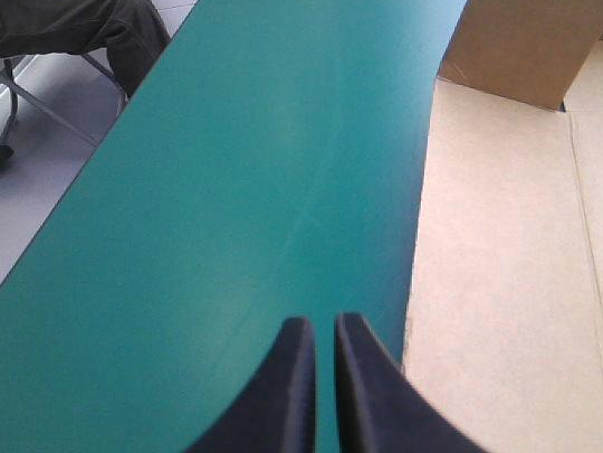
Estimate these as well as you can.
How much deeper does pixel [555, 188] sit in the image than pixel [426, 411] in millimeters?

255 mm.

From where this photo was taken, how far away is pixel [523, 49] in millimeters?

378 mm.

Given pixel [444, 34] and pixel [575, 183], return the one closer to the camera.

Pixel [575, 183].

Estimate the camera's range to pixel [442, 376]. Use millimeters.

262 mm.

I'm wondering how far pixel [575, 183] is from pixel [523, 49]. Use millimeters.

106 mm.

Find the depth of pixel [575, 44]. Use millimeters.

367 mm.

